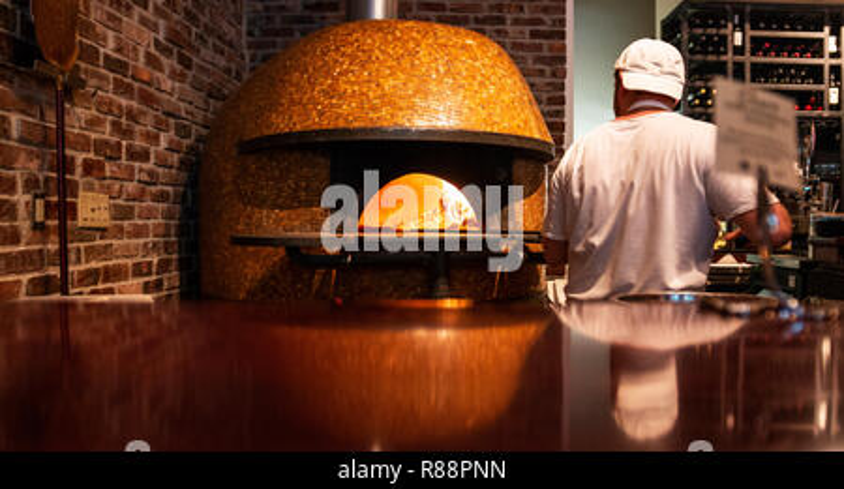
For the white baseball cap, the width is 16 cm.
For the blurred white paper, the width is 17 cm.
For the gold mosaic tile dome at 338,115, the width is 154 cm.
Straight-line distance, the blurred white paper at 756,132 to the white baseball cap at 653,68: 94 cm.
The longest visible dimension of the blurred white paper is 25 cm.
